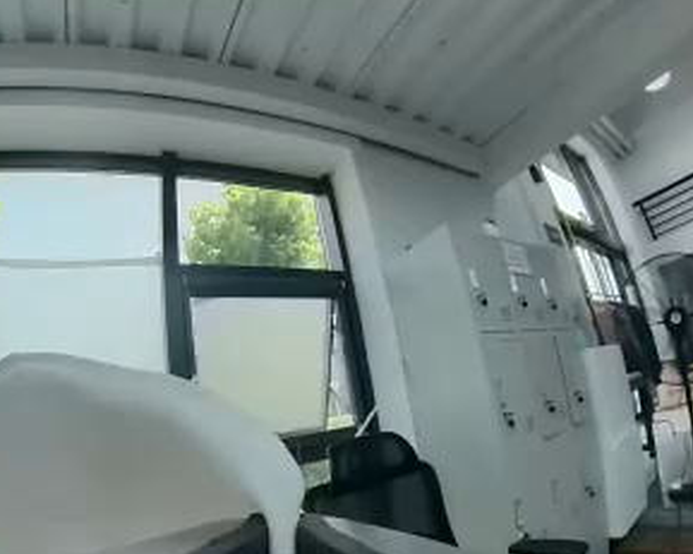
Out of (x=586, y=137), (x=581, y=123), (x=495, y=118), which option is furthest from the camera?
(x=586, y=137)

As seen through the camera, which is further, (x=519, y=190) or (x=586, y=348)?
(x=519, y=190)

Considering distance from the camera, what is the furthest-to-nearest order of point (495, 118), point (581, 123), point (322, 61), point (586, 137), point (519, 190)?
point (586, 137) → point (519, 190) → point (495, 118) → point (581, 123) → point (322, 61)

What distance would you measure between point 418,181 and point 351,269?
2.579 feet

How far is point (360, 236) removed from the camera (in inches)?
78.28

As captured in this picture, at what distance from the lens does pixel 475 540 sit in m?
1.191

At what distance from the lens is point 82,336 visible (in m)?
1.252

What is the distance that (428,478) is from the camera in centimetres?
121.8

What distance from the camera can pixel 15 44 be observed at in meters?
1.115

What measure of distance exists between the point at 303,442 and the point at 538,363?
1114 millimetres

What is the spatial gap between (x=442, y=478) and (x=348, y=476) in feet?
1.675

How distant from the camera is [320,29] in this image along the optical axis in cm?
167.4

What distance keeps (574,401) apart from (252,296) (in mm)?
1650

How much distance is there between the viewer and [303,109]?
190.3 centimetres

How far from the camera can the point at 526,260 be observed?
1771 millimetres

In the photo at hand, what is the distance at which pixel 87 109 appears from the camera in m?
1.329

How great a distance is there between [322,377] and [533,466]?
3.621 ft

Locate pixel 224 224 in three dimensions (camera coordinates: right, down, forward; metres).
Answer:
(-0.644, -0.296, 1.872)

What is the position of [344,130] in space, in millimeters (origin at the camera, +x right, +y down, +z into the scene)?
(1, -864, 2123)

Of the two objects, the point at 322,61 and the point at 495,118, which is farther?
the point at 495,118

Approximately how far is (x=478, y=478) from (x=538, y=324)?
2.442 feet

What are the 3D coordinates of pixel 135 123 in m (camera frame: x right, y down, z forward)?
(-0.966, -0.769, 1.512)

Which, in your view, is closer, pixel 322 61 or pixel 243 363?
pixel 243 363
